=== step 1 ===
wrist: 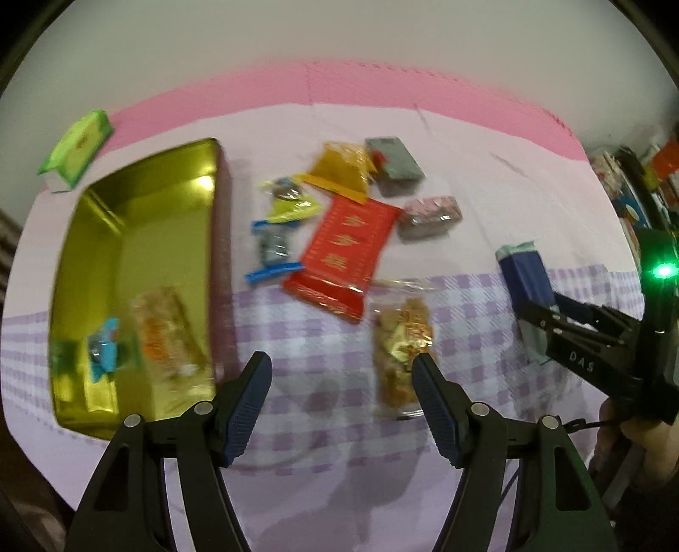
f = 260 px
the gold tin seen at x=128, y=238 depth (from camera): 191 millimetres
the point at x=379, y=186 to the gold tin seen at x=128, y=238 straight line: 252 millimetres
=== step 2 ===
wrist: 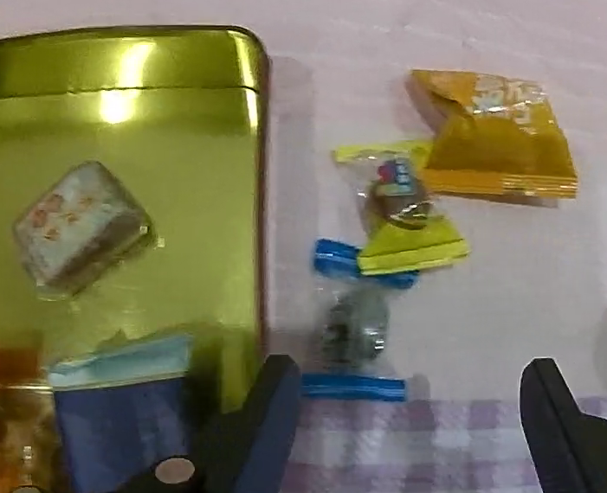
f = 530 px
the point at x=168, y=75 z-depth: 211 millimetres
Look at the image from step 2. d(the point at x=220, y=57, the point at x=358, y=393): 137 millimetres
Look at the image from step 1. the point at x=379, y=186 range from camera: 225 millimetres
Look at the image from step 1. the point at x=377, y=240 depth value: 196 millimetres
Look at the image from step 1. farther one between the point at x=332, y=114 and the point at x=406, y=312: The point at x=332, y=114
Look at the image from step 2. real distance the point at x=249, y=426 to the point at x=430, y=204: 129 millimetres
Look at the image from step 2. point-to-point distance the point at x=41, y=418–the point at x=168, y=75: 144 millimetres
